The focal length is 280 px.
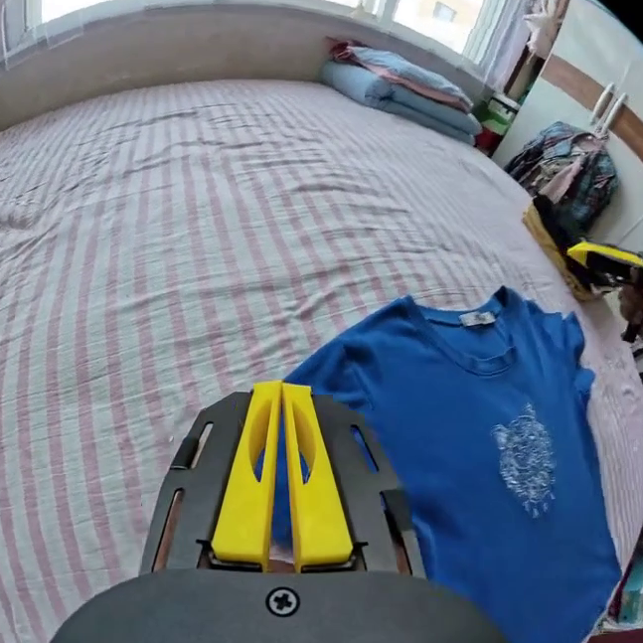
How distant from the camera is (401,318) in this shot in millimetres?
349

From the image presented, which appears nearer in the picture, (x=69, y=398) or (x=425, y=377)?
(x=69, y=398)

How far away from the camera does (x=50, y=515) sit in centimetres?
12.5

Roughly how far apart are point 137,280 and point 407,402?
338 mm

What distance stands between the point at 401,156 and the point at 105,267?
28.57 inches

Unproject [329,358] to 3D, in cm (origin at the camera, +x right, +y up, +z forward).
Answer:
(0.9, -3.8, 29.4)

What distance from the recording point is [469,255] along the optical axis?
0.504 meters

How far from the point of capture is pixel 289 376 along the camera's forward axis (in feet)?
0.886

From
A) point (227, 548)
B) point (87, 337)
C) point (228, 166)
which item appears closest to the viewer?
point (227, 548)

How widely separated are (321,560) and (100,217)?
1.603ft

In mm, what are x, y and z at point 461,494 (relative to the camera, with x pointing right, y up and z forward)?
(161, -174, 247)

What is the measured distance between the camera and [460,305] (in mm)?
410

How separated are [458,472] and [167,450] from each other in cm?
30.1

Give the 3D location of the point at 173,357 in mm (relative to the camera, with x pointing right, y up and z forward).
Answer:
(-146, -31, 251)

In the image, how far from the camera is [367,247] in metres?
0.419

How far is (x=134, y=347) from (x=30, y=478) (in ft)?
0.574

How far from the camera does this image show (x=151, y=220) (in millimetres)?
345

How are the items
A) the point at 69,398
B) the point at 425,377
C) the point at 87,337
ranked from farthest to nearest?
the point at 425,377, the point at 87,337, the point at 69,398

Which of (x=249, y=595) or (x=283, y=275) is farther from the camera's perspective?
(x=283, y=275)

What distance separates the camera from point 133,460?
0.187 metres

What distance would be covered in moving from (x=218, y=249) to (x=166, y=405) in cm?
20.9

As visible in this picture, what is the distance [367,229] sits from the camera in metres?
0.445

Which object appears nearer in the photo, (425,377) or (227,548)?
(227,548)
